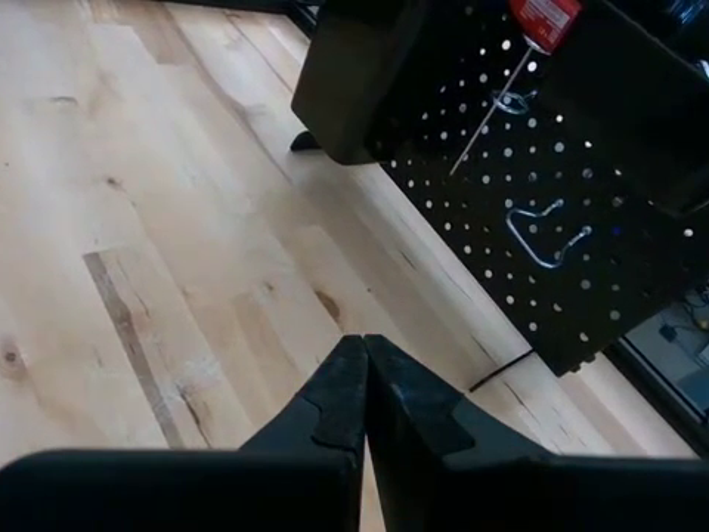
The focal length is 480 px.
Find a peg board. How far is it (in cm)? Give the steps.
Location: (649, 253)
Edges: (383, 104), (695, 283)
Span in pixels = √((695 - 383)² + (283 - 104)²) = 360 px
True span ≈ 22.1 cm
Distance from the camera = focal length · true span / span in pixels = 480 · 22.1 / 360 = 29.5 cm
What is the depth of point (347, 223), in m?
0.398
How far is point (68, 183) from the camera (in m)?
0.317
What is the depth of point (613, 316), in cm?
30.3
